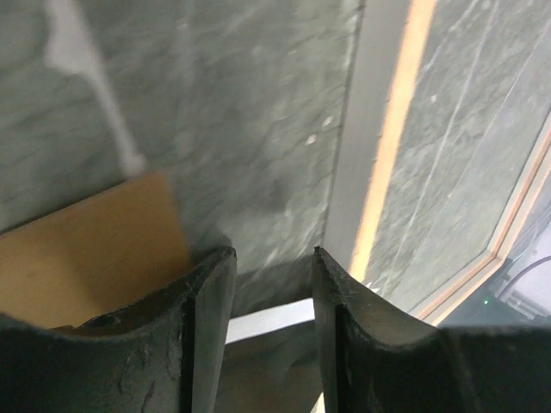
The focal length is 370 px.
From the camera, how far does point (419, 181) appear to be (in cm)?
23.9

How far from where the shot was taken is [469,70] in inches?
8.46

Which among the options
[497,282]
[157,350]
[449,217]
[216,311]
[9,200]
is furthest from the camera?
[497,282]

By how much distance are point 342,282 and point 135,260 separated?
0.067 m

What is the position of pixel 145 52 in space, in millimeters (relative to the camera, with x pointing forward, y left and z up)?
(97, 34, 40)

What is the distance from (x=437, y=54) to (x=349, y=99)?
6.9 centimetres

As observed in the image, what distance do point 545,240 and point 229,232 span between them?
79.2 centimetres

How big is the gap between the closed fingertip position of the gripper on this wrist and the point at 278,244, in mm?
23

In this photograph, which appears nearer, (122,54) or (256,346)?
(122,54)

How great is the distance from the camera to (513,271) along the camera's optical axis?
665mm

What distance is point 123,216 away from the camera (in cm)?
11.2

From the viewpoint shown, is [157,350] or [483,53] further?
[483,53]

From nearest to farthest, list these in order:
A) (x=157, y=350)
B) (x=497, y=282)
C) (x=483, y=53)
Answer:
(x=157, y=350) < (x=483, y=53) < (x=497, y=282)

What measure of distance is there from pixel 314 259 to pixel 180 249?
48 millimetres

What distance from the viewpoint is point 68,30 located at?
85mm

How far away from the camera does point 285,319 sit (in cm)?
19.5

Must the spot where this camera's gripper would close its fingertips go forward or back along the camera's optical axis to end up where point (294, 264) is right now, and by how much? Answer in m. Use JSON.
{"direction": "forward", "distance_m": 0.039}

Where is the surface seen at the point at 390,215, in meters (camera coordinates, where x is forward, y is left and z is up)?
(0.234, -0.073, -0.006)

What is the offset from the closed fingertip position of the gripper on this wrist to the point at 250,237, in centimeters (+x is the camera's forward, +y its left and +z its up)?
(0.8, 0.8, 0.6)

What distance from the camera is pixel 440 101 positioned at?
209 mm

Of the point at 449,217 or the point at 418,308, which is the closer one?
the point at 449,217

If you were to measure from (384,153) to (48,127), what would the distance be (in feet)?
0.392

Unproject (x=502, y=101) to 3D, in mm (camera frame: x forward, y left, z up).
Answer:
(271, -170, 78)

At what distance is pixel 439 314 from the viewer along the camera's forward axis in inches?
14.95

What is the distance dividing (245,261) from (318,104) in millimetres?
72

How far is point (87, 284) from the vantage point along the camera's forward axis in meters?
0.114

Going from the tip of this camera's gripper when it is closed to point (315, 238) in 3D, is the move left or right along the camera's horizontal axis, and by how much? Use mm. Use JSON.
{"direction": "right", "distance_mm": 23}
